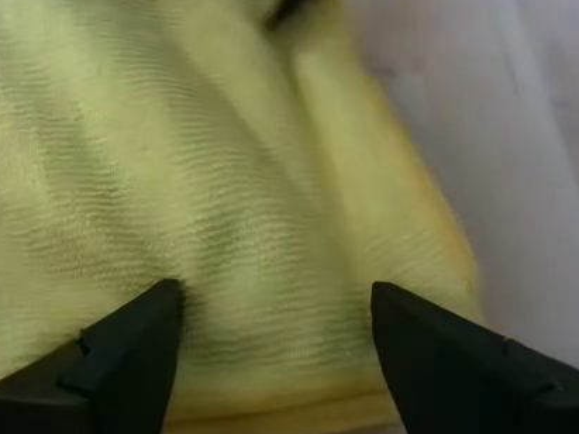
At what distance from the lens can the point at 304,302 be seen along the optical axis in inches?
4.07

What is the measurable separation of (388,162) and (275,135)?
0.029 meters

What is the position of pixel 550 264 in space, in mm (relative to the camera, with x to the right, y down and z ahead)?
(74, 14, 140)

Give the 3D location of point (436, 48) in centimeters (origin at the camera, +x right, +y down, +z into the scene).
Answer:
(5.1, -5.9, 16.7)

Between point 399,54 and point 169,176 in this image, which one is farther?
point 399,54

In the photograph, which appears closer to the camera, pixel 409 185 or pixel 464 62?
pixel 409 185

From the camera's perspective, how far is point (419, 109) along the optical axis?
0.153 metres

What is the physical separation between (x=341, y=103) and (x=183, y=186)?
0.168 ft

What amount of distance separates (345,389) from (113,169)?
0.242ft

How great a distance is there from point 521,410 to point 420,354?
0.98 inches

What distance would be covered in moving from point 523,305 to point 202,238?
0.091 metres

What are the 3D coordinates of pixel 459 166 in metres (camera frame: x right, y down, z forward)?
(0.052, -0.015, 0.147)

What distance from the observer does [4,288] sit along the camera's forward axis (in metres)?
0.088

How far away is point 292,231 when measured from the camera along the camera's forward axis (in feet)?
0.347

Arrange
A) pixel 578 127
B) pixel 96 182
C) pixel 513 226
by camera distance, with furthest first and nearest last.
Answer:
pixel 578 127
pixel 513 226
pixel 96 182

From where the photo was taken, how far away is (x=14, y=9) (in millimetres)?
111

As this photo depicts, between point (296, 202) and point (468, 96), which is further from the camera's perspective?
point (468, 96)

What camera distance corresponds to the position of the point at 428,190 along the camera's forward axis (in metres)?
0.118

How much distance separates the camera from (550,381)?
2.57 inches

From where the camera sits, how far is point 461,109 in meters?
0.158

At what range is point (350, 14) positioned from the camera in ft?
0.538

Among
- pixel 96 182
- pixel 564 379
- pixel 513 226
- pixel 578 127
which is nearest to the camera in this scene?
pixel 564 379

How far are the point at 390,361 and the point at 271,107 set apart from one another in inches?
2.68
